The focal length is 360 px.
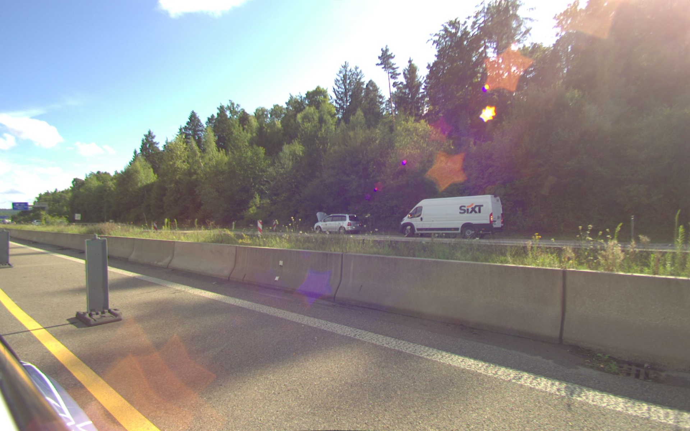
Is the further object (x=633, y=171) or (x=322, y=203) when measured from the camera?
(x=322, y=203)

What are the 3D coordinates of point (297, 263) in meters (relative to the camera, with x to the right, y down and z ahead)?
(-0.86, 0.96, 7.29)

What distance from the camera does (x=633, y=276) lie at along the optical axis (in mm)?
3801

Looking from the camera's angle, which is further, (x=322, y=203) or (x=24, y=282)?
(x=322, y=203)

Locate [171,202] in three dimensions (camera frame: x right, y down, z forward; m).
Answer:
(-28.93, -2.06, 61.87)

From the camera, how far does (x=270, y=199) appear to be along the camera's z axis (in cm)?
4571

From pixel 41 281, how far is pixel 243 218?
134 feet

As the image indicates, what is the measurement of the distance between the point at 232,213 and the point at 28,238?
888 inches

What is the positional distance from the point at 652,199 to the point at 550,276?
71.3 feet

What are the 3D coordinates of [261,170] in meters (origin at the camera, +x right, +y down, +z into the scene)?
(-11.16, -6.15, 51.43)

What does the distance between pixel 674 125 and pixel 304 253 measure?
25.4 metres

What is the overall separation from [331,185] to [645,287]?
33561 mm

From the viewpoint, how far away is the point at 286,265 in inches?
295

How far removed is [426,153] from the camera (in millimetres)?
30002

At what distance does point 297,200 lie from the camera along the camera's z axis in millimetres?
40160

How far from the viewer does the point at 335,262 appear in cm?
660

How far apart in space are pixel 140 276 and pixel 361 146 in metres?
24.6

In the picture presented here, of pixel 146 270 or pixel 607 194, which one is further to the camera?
pixel 607 194

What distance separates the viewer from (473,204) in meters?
20.8

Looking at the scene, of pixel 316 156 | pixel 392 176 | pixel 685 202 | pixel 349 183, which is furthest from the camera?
pixel 316 156

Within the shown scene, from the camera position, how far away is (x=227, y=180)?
49250 millimetres

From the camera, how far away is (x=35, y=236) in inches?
1094

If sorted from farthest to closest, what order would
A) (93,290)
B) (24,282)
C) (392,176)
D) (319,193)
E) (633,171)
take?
(319,193) > (392,176) > (633,171) > (24,282) > (93,290)
